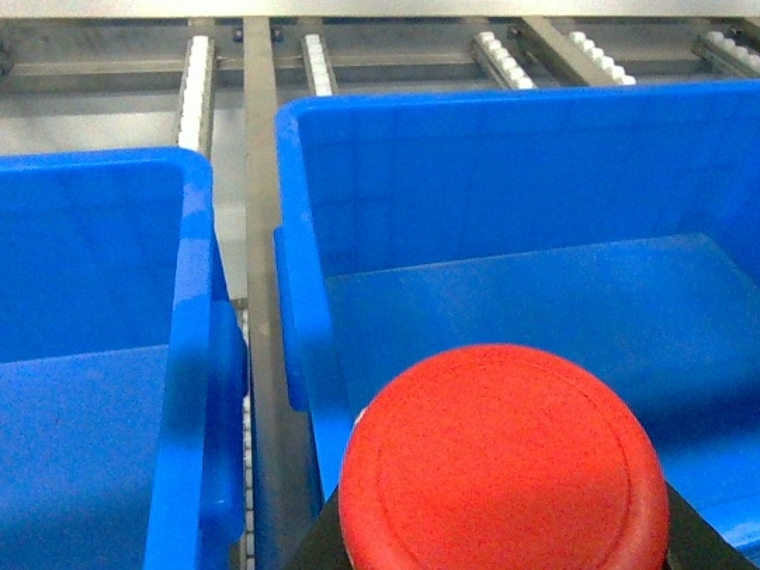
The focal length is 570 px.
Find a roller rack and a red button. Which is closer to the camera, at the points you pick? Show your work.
Roller rack: at (318, 59), depth ~ 83.8 cm
Red button: at (505, 482), depth ~ 6.5 cm
Depths: 6.5 < 83.8
Closer to the camera: red button
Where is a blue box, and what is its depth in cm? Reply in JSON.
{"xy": [562, 117], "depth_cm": 42.6}
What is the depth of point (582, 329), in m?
0.475
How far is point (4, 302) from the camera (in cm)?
35.5
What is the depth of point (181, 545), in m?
0.174
